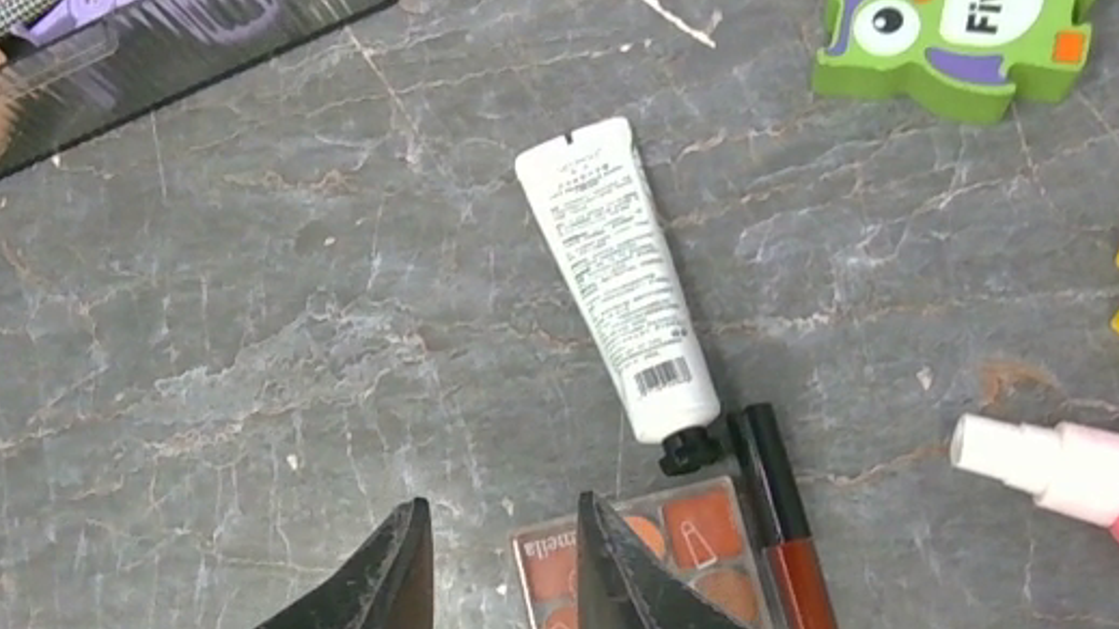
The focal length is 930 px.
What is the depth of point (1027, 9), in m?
0.251
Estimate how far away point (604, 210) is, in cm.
27.9
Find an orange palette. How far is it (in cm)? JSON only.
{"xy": [686, 522], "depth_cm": 25.5}
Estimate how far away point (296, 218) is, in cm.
31.5
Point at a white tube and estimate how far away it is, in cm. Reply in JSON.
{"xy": [583, 182], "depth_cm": 28.6}
